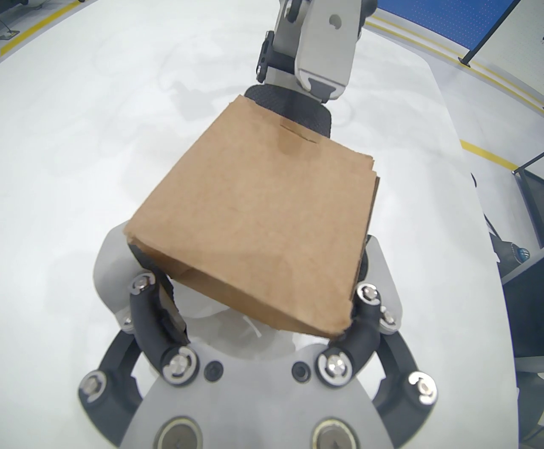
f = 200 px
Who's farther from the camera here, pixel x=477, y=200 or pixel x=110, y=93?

pixel x=477, y=200

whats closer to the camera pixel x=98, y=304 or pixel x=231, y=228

pixel x=231, y=228

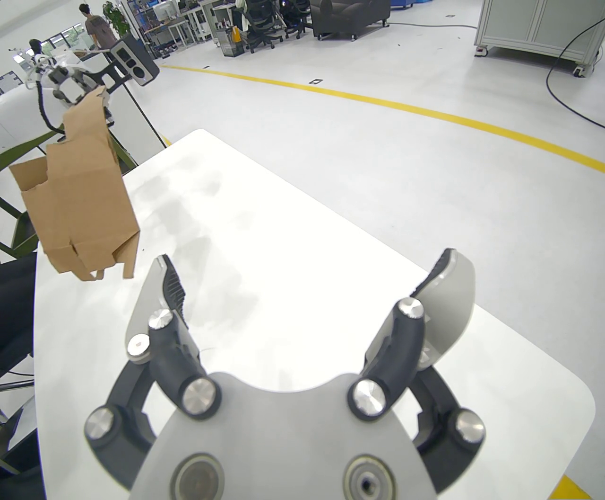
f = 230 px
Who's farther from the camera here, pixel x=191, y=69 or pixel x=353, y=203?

pixel x=191, y=69

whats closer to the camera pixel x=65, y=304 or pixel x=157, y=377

pixel x=157, y=377

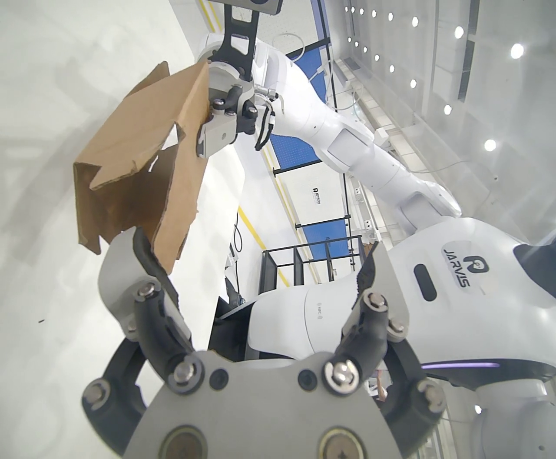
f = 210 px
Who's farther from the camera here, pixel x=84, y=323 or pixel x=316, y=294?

pixel x=316, y=294

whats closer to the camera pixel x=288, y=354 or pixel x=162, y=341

pixel x=162, y=341

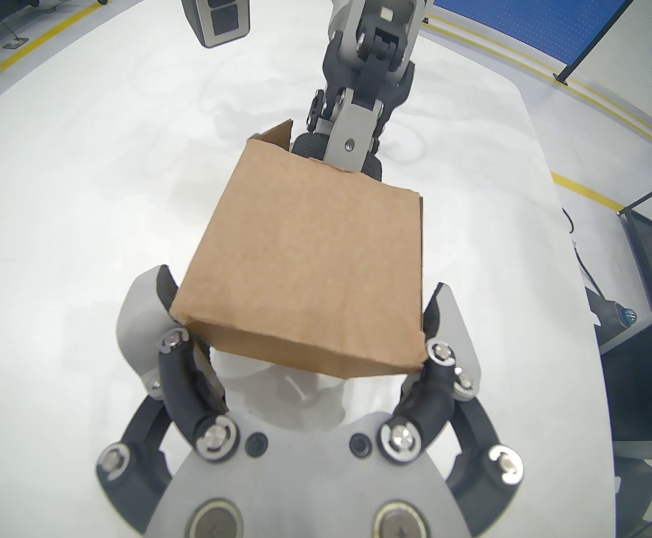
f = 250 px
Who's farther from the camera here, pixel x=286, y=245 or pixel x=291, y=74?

pixel x=291, y=74

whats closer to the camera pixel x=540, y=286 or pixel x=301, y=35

pixel x=540, y=286

